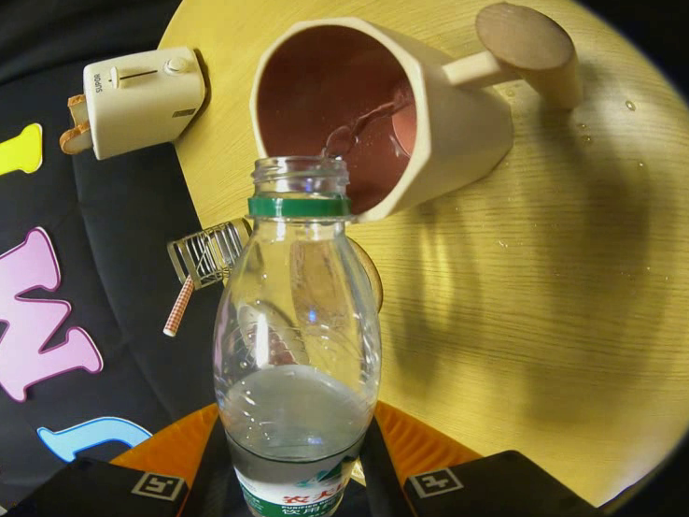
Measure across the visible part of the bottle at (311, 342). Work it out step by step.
True size ≈ 5.6 cm
Edges: (214, 342), (380, 342)
Apparent size = 380 - 214 = 166 px
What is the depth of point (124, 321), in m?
0.556
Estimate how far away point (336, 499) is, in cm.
11.5
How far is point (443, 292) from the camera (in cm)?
21.1
